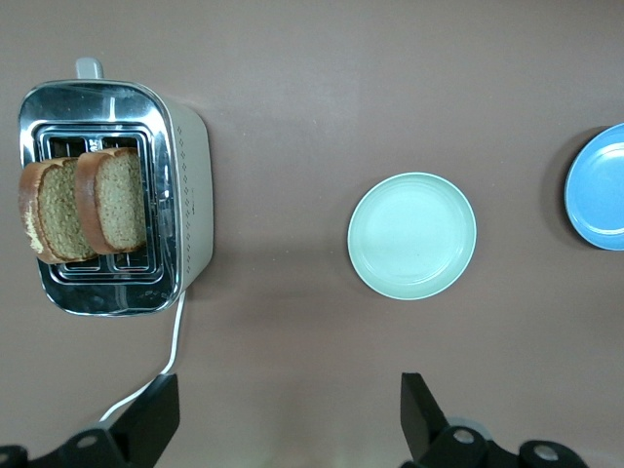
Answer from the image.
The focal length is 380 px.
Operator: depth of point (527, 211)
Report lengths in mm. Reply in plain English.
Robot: Looking through the camera, point (527, 211) is about 595 mm away.
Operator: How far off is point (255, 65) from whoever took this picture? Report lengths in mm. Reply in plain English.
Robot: From where the picture was taken, point (255, 65) is about 535 mm away.
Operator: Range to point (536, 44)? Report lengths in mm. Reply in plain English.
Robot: The camera sees point (536, 44) at a depth of 544 mm.
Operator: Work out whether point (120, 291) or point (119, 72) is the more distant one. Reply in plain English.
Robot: Between point (120, 291) and point (119, 72), the one lying at greater depth is point (119, 72).
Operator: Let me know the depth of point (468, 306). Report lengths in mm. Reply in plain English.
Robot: In camera coordinates, point (468, 306) has a depth of 626 mm.
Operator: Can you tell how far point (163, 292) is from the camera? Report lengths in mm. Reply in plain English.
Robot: Relative to the camera, point (163, 292) sits at a depth of 411 mm.
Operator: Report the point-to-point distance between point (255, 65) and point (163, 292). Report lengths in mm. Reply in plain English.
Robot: The straight-line distance between point (255, 65) and point (163, 292) is 339 mm.
